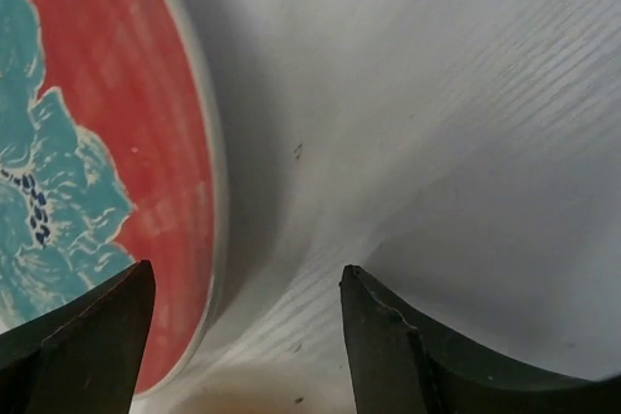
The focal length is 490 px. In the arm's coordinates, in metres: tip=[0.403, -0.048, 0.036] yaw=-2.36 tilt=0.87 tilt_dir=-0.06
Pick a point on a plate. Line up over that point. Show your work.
Plate: pixel (69, 115)
Going straight down, the gripper lands at: (287, 259)
Error right in the image ≈ -0.106 m
Error up in the image ≈ 0.043 m
Image right, in the arm's axes = (cos(yaw), sin(yaw)) = (cos(-2.36), sin(-2.36)) = (-0.710, -0.704)
Image up, in the arm's axes = (-sin(yaw), cos(yaw)) = (0.704, -0.710)
Move = error right * image right + error up * image up = -0.106 * (-0.710, -0.704) + 0.043 * (0.704, -0.710) = (0.106, 0.044) m
Target = tip + move = (0.403, -0.048) + (0.106, 0.044) = (0.509, -0.004) m
Length of the move = sqrt(0.106^2 + 0.044^2) = 0.115 m
Already lined up (within 0.02 m)? 0.115 >= 0.02, so no
